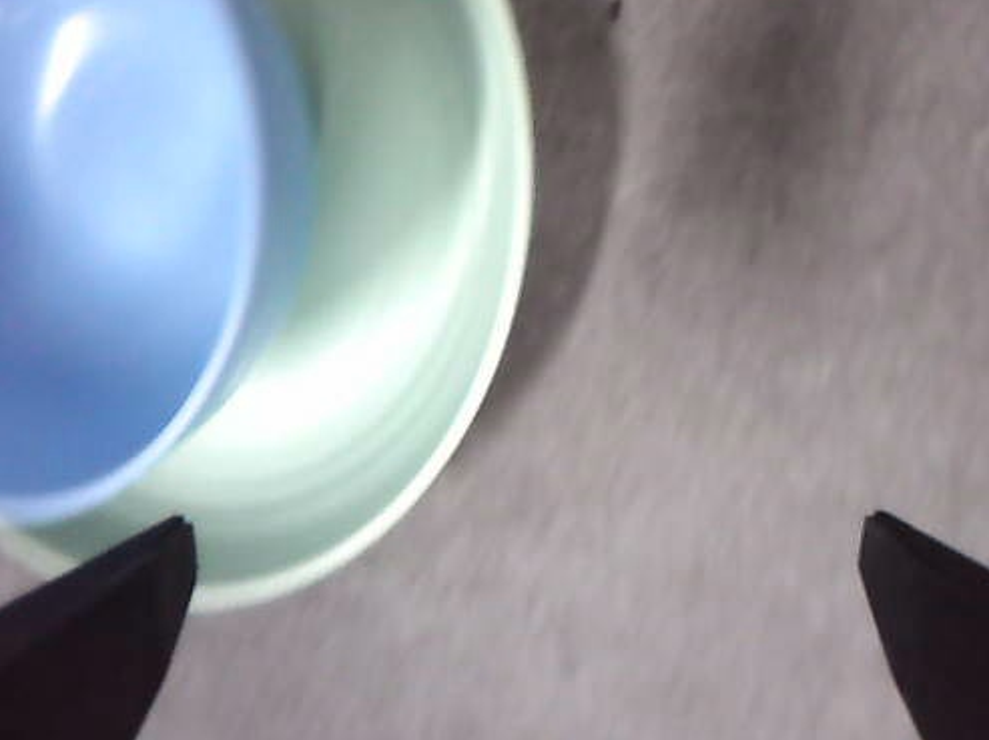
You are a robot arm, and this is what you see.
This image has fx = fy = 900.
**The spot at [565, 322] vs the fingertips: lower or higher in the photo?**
Higher.

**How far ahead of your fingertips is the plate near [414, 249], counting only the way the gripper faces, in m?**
0.102 m.

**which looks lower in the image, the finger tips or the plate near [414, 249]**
The finger tips.

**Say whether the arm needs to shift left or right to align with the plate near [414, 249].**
Left.

